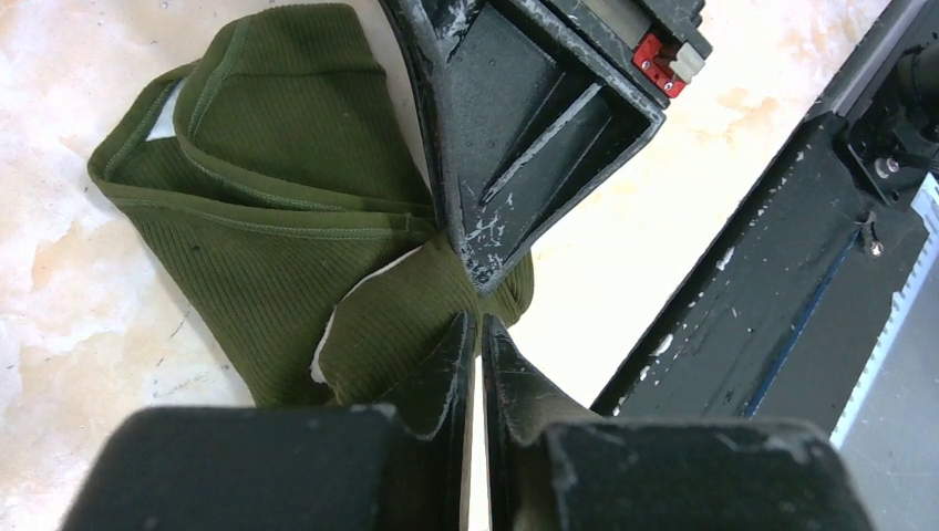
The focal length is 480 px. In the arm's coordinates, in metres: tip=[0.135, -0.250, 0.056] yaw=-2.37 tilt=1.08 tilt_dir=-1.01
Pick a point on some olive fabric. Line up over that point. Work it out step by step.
Olive fabric: at (271, 198)
Going straight down, the gripper lands at: (436, 332)
Gap right in the image ≈ -0.062 m
Gap up in the image ≈ 0.041 m
Image right, in the arm's axes = (cos(yaw), sin(yaw)) = (cos(-2.37), sin(-2.37)) = (-0.717, -0.697)
Image up, in the arm's axes = (-sin(yaw), cos(yaw)) = (0.697, -0.717)
Move = gap right × image right + gap up × image up = -0.062 × (-0.717, -0.697) + 0.041 × (0.697, -0.717) = (0.073, 0.014) m
Goal = tip + move = (0.135, -0.250) + (0.073, 0.014) = (0.208, -0.236) m
Distance to move = √(0.073² + 0.014²) = 0.074 m
Already lined up (within 0.02 m)? 0.074 ≥ 0.02, so no
